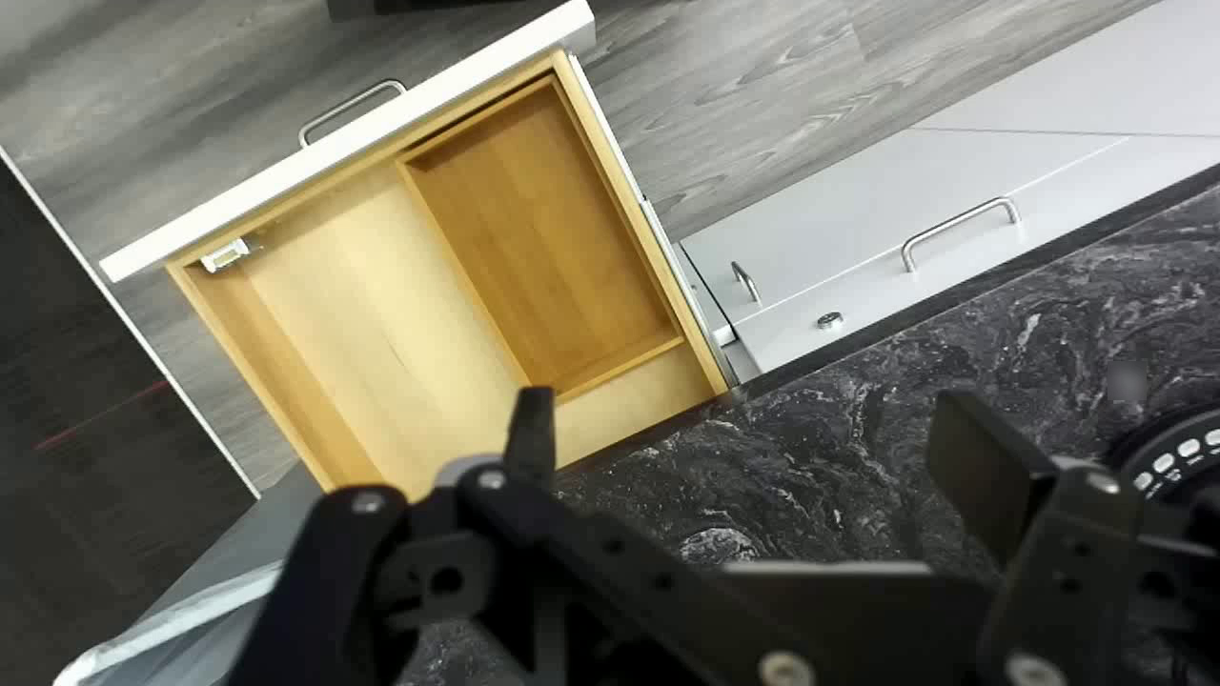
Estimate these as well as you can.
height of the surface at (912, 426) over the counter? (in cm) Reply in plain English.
It's 0.0 cm up.

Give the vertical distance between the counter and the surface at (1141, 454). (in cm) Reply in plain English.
Its height is 2.2 cm.

